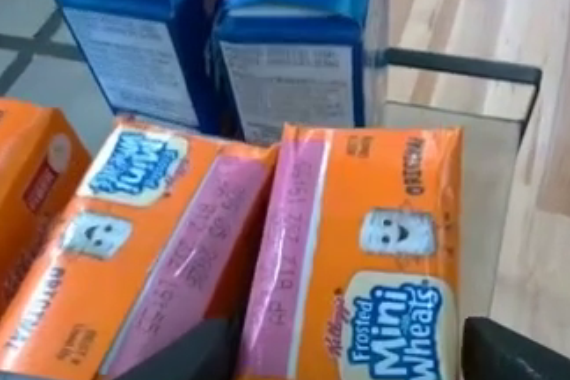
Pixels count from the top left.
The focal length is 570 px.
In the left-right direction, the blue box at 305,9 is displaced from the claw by 10 mm left.
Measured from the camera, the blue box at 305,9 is 148 mm away.
